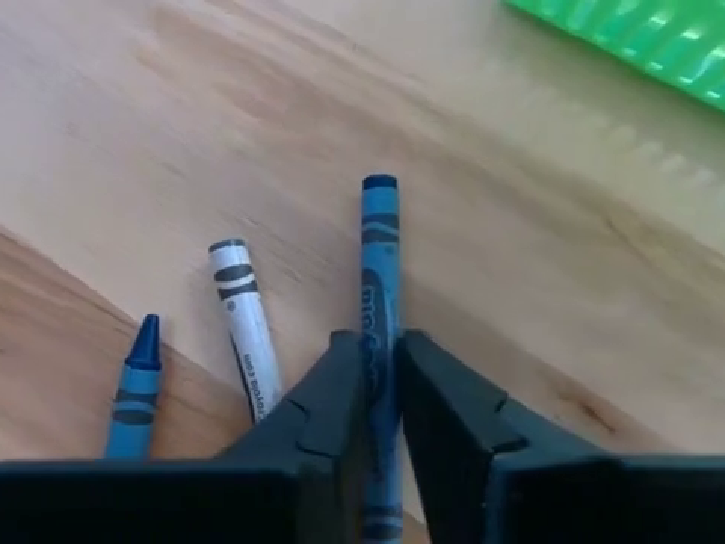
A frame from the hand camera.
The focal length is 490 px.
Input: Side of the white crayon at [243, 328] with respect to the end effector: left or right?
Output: Left.
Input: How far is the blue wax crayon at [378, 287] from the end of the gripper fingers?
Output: Roughly 0.020 m.
